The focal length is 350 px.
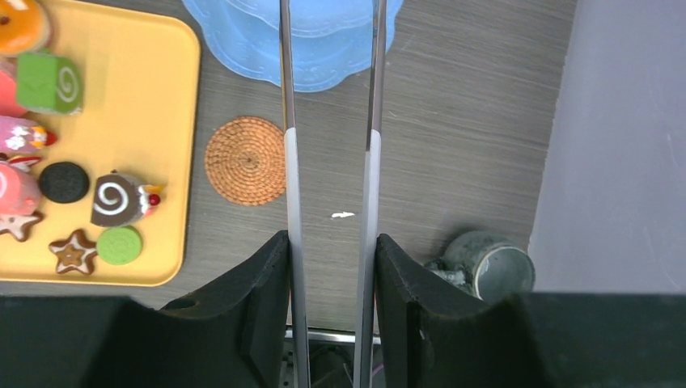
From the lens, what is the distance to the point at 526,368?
0.112ft

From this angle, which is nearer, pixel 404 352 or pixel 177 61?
pixel 404 352

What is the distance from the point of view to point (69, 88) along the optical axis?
357 millimetres

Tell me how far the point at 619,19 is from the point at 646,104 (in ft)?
0.431

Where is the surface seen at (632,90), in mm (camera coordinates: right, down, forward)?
(354, -131, 417)

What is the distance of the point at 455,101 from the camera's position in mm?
469

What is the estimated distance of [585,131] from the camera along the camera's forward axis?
18.58 inches

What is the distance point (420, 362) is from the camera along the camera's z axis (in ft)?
0.206

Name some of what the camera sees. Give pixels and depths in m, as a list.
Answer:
- grey metal mug (489, 273): 0.436 m
- brown swirl roll (116, 197): 0.368 m
- star cookie (74, 250): 0.380 m

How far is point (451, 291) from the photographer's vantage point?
0.084m

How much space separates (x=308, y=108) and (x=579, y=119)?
37.5 centimetres

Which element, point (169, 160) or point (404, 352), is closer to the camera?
point (404, 352)

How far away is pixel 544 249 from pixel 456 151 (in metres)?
0.199

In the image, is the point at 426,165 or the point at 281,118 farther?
the point at 426,165

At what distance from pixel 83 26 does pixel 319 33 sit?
0.892ft

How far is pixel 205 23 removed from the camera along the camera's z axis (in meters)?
0.395

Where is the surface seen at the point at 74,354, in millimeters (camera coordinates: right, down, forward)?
(-24, 14, 31)

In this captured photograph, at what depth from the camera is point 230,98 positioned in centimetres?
41.7
